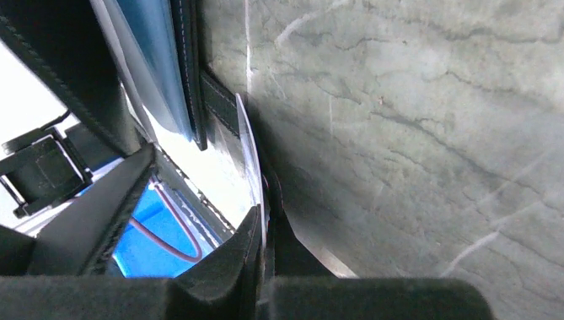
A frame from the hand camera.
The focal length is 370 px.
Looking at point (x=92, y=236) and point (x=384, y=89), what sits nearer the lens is point (x=384, y=89).
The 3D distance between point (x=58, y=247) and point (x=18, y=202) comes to 33 cm.
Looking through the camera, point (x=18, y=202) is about 41 cm away.
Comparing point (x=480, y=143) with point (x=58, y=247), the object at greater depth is point (x=58, y=247).
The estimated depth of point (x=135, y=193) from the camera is 14 cm.
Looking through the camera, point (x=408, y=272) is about 10 cm away.
